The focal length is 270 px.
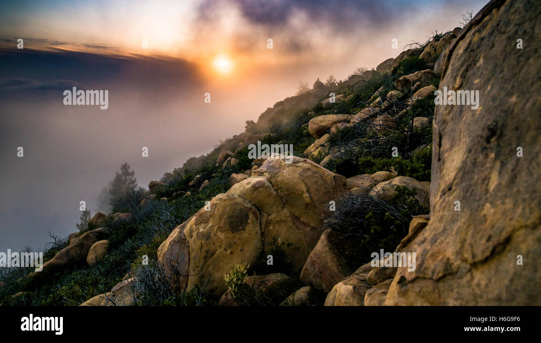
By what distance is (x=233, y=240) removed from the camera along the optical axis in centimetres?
529

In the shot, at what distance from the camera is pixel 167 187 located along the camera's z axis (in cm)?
2136

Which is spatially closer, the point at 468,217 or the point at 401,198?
the point at 468,217

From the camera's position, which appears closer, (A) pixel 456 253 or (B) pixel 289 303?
(A) pixel 456 253

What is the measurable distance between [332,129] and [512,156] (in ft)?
40.9

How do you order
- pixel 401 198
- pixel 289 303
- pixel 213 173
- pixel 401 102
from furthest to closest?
pixel 213 173
pixel 401 102
pixel 401 198
pixel 289 303

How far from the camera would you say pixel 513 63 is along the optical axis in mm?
2027

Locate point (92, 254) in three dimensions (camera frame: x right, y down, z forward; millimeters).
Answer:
(-7288, 3392, 11203)

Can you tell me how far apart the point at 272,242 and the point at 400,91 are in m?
11.8

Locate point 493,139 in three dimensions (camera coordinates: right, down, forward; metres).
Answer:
(1.60, -0.23, 1.96)

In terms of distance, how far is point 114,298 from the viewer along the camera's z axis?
5.64 metres

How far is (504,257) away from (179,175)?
2287 centimetres

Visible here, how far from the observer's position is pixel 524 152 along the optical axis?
5.70 ft

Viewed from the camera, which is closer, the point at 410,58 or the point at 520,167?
the point at 520,167

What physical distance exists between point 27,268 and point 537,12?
18.3 m

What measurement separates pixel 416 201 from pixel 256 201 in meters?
3.01

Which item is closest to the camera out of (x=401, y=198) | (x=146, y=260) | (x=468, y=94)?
(x=468, y=94)

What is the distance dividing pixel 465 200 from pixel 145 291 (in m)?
5.03

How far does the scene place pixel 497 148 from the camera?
191 centimetres

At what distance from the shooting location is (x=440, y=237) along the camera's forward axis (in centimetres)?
216

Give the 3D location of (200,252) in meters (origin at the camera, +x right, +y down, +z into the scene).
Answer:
(-1.35, 1.56, 5.30)

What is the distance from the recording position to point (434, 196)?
2.54 metres

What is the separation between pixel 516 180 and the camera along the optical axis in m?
1.72
